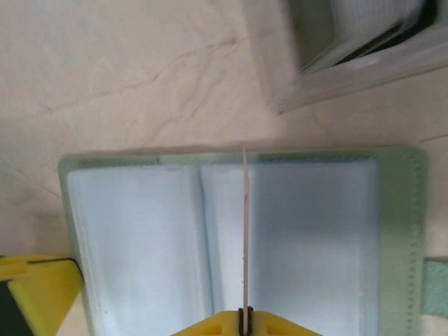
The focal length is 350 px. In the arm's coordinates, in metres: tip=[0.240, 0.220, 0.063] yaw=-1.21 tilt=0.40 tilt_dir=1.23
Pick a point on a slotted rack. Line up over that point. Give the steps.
Slotted rack: pixel (360, 37)
Going straight down, the gripper lands at: (285, 257)
Gap right in the picture ≈ 0.026 m
Gap up in the picture ≈ 0.071 m
Picture right, in the arm's axes = (cos(yaw), sin(yaw)) = (cos(-1.21), sin(-1.21)) = (0.353, -0.936)
Picture up, in the arm's axes = (-sin(yaw), cos(yaw)) = (0.936, 0.353)
Move = gap right × picture right + gap up × picture up = 0.026 × (0.353, -0.936) + 0.071 × (0.936, 0.353) = (0.076, 0.001) m
New position = tip + move = (0.240, 0.220) + (0.076, 0.001) = (0.316, 0.221) m
Distance to move = √(0.076² + 0.001²) = 0.076 m
Lined up before the move (within 0.02 m)? 0.076 ≥ 0.02, so no
